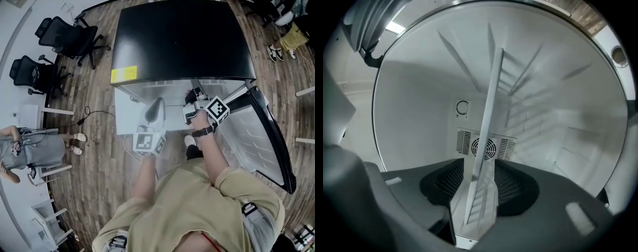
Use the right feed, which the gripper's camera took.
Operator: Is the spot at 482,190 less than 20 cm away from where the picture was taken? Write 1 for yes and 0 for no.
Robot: 0
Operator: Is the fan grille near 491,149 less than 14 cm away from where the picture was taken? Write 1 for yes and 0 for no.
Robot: 0
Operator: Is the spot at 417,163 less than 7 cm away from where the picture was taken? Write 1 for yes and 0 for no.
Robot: 0
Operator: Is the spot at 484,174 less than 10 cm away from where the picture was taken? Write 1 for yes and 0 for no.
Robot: 0
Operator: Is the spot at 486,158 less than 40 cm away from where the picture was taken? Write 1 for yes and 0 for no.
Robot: 1
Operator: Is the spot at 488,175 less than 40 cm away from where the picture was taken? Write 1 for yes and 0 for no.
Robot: 1
